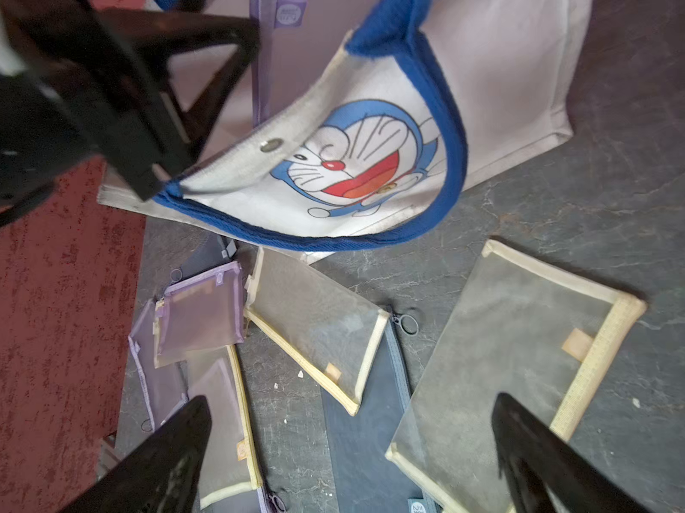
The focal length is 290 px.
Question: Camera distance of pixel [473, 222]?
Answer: About 0.291 m.

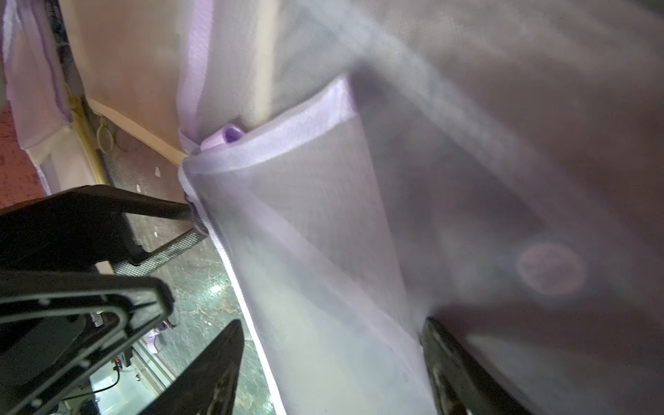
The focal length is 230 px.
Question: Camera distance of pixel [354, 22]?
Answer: About 0.082 m.

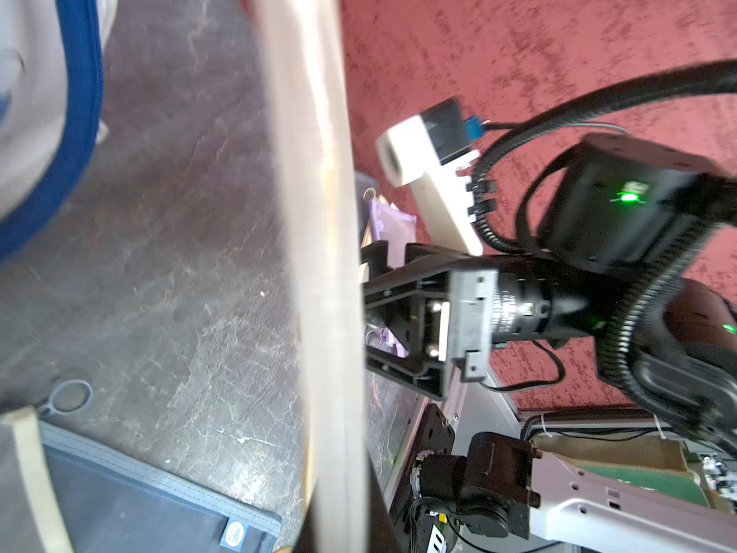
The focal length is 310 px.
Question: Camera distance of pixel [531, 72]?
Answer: About 0.425 m.

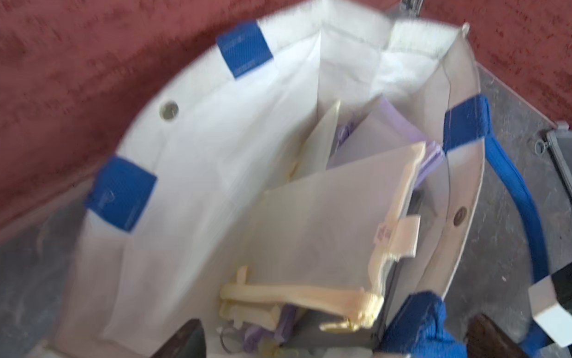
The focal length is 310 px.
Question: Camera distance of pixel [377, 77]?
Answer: About 0.288 m.

